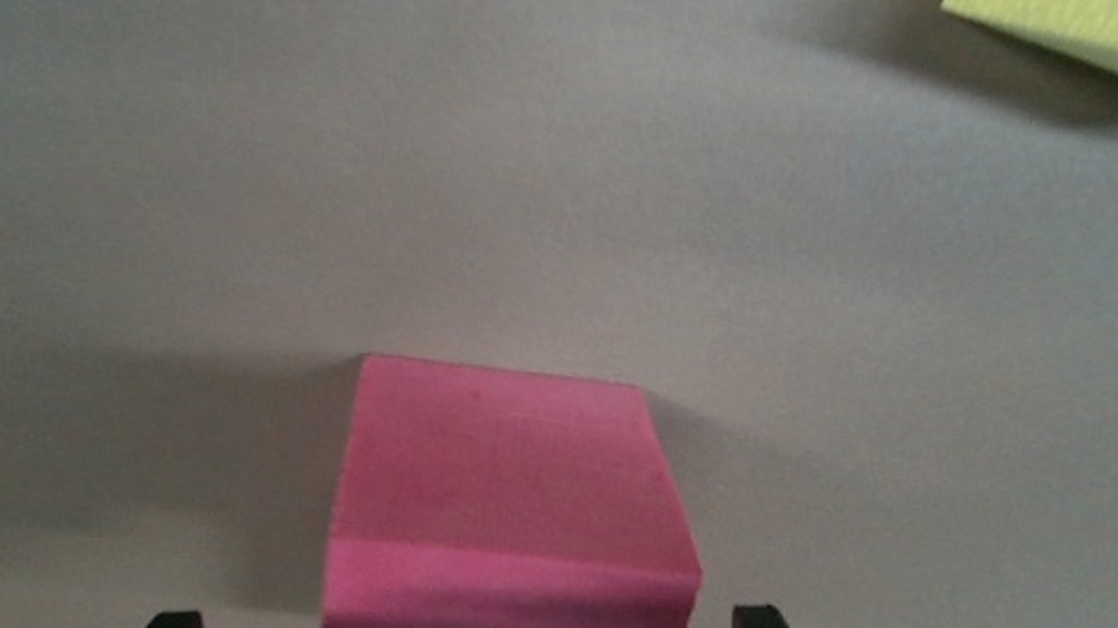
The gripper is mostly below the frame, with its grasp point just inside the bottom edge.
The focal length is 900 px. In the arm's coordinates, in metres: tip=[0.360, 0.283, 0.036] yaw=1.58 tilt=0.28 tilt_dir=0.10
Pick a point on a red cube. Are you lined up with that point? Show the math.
Red cube: at (490, 580)
Where the gripper would land: (471, 619)
Offset right in the image ≈ 0.004 m
Offset up in the image ≈ 0.025 m
Image right, in the arm's axes = (cos(yaw), sin(yaw)) = (cos(1.58), sin(1.58)) = (-0.009, 1.000)
Image up, in the arm's axes = (-sin(yaw), cos(yaw)) = (-1.000, -0.009)
Move = offset right * image right + offset up * image up = 0.004 * (-0.009, 1.000) + 0.025 * (-1.000, -0.009) = (-0.025, 0.004) m
Goal = tip + move = (0.360, 0.283) + (-0.025, 0.004) = (0.335, 0.287) m
Length of the move = sqrt((-0.025)^2 + 0.004^2) = 0.025 m
Lined up (within 0.02 m)? 0.025 >= 0.02, so no
